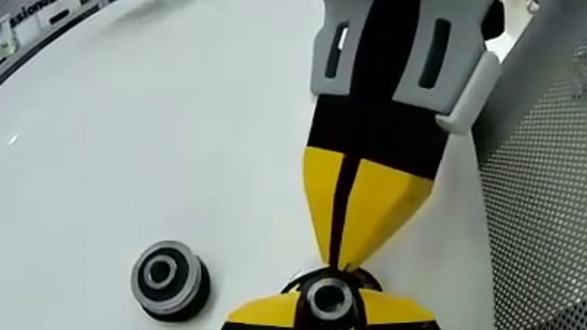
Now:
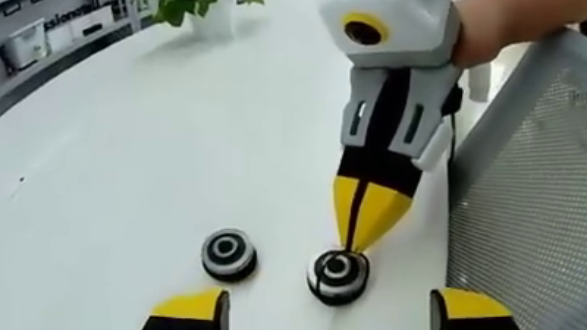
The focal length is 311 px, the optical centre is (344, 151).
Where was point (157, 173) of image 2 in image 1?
[93, 168]
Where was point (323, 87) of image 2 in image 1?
[297, 37]
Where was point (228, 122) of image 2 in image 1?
[179, 91]
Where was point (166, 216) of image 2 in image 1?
[99, 228]
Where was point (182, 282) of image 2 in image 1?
[119, 326]
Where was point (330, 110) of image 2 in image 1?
[307, 64]
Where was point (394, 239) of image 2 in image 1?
[406, 249]
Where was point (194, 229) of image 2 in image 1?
[130, 246]
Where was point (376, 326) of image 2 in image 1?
out of view
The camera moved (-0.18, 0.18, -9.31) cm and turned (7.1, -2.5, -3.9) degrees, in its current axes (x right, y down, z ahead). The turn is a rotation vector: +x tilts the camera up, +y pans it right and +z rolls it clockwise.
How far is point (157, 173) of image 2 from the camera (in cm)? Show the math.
Match in image 1: (93, 168)
Lens distortion: too large to triangulate
Estimated depth ~ 31.3 cm
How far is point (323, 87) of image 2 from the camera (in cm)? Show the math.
Match in image 1: (297, 37)
Lens distortion: too large to triangulate
Estimated depth ~ 48.2 cm
